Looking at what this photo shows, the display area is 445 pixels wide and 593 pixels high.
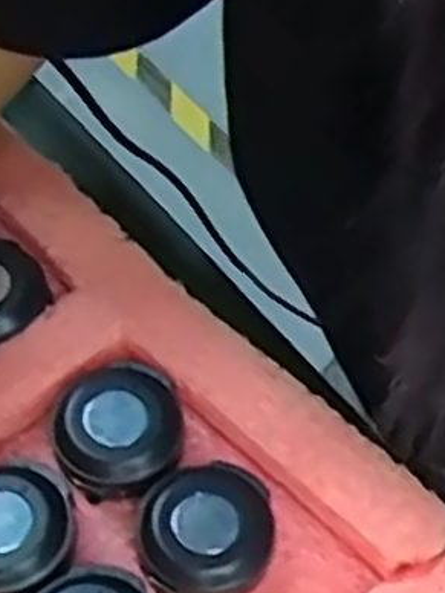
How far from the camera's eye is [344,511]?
0.688 ft

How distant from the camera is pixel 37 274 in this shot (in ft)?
0.805

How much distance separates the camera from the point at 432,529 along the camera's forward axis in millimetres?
207

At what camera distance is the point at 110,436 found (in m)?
0.221

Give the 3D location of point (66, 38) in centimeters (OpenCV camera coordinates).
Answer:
(-3.3, -5.4, 22.7)

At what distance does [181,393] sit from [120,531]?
3.4 cm

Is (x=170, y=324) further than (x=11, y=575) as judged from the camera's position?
Yes

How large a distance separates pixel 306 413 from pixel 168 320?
40mm

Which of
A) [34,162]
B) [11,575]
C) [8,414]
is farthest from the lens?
[34,162]

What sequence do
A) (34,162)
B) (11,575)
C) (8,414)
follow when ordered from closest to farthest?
(11,575) → (8,414) → (34,162)

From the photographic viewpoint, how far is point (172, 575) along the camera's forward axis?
0.206 metres

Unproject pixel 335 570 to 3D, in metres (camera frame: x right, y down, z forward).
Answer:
(0.025, 0.059, 0.215)

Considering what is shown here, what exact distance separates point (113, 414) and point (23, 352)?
0.090 ft

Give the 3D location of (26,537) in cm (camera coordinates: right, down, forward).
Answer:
(-4.1, 5.0, 20.6)

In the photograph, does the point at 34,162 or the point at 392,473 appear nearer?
the point at 392,473

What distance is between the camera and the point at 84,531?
0.718ft

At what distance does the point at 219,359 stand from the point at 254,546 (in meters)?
0.045

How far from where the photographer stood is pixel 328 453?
217 millimetres

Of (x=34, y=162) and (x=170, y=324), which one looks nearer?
(x=170, y=324)

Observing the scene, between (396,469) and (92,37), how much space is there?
0.114 metres

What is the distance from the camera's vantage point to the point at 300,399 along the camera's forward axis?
0.735 ft

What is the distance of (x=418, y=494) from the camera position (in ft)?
0.692

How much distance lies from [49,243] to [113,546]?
78 millimetres
